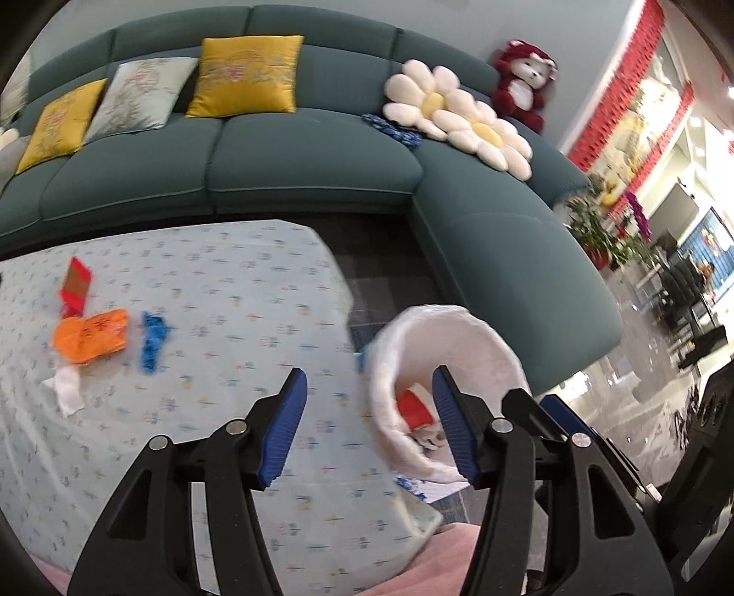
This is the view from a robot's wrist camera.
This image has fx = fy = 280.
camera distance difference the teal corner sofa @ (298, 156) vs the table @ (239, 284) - 37.1 centimetres
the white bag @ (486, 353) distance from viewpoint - 44.5 centimetres
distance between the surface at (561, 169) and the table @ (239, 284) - 153.3 centimetres
